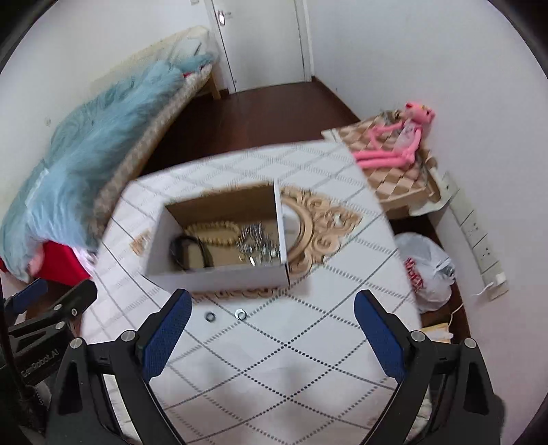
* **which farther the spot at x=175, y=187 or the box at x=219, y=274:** The spot at x=175, y=187.
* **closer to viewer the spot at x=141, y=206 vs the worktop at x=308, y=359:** The worktop at x=308, y=359.
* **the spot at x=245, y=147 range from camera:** 1.270 m.
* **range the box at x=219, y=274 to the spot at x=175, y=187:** 0.292 m.
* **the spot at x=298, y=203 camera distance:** 0.344 m.
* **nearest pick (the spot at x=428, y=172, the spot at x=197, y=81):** The spot at x=428, y=172.
